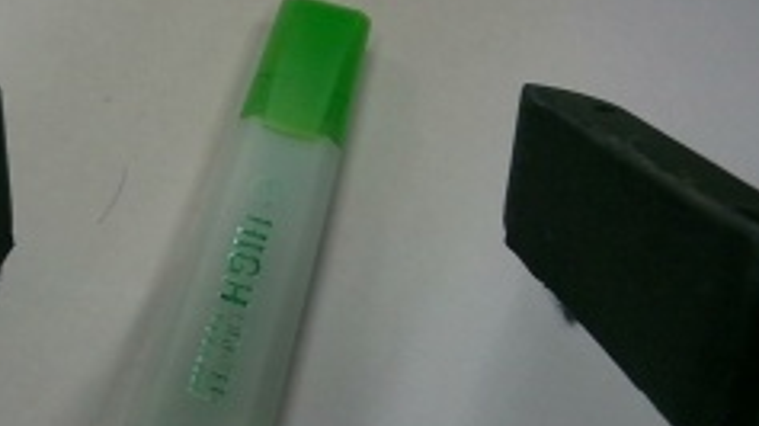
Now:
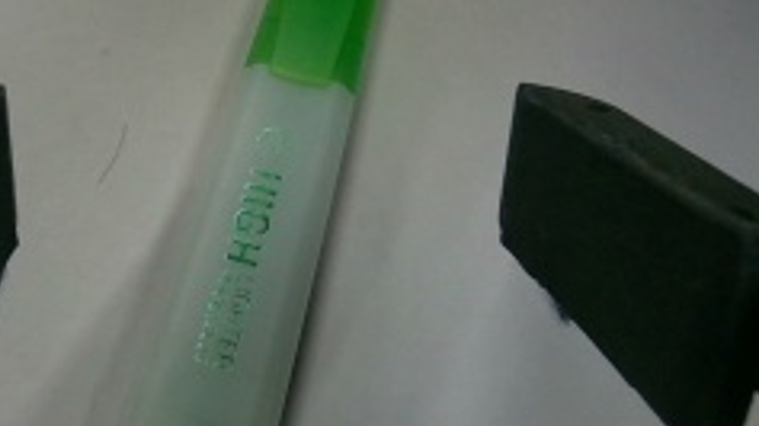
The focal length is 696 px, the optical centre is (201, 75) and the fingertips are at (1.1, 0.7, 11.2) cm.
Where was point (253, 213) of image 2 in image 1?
[245, 255]
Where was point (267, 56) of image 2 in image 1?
[260, 108]
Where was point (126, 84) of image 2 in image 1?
[126, 130]
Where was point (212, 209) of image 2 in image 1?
[207, 251]
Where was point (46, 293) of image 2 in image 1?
[45, 325]
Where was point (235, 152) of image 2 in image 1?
[228, 198]
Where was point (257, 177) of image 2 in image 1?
[249, 222]
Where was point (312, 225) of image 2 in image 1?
[299, 269]
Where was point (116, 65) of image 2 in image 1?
[117, 111]
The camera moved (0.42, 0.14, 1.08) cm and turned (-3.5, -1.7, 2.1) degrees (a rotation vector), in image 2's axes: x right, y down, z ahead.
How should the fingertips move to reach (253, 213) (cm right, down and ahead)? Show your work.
Match in image 1: (245, 255)
Lens distortion: small
Without the rotation = (245, 255) rotated by (3.5, 1.7, -2.1) degrees = (271, 209)
Parallax in x = 271 - 253 = 18 px
Pixels from centre = 271 - 201 = 70 px
Depth = (focal length * move right - pixels from centre * move ahead) / parallax = (696 * 0.42 - 70 * 1.08) / 18 = (292.32 - 75.6) / 18 = 216.72 / 18 = 12.0 cm
Right of the camera = (x - centre x) * depth / focal length = (253 - 201) * 12.0 / 696 = 0.9 cm
Down from the camera = (y - centre y) * depth / focal length = (213 - 75) * 12.0 / 696 = 2.4 cm
From the fingertips = (right, down, depth) - fingertips = (0.9, 2.4, 12.0) - (1.1, 0.7, 11.2) = (-0.2, 1.7, 0.8) cm
Would the fingertips close on that exact spot? no
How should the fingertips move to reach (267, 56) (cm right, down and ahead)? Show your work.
Match in image 1: (260, 108)
Lens distortion: small
Without the rotation = (260, 108) rotated by (3.5, 1.7, -2.1) degrees = (281, 63)
Parallax in x = 281 - 267 = 14 px
Pixels from centre = 281 - 201 = 80 px
Depth = (focal length * move right - pixels from centre * move ahead) / parallax = (696 * 0.42 - 80 * 1.08) / 14 = (292.32 - 86.4) / 14 = 205.92 / 14 = 14.7 cm
Right of the camera = (x - centre x) * depth / focal length = (267 - 201) * 14.7 / 696 = 1.4 cm
Down from the camera = (y - centre y) * depth / focal length = (56 - 75) * 14.7 / 696 = -0.4 cm
From the fingertips = (right, down, depth) - fingertips = (1.4, -0.4, 14.7) - (1.1, 0.7, 11.2) = (0.3, -1.1, 3.5) cm
Would the fingertips close on that exact spot? no
